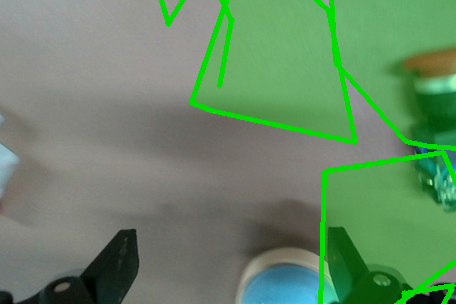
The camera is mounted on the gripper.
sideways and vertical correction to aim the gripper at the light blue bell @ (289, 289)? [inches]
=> Shift 1.2 in to the right and 1.3 in down.
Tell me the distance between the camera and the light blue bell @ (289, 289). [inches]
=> The depth is 6.8 in.
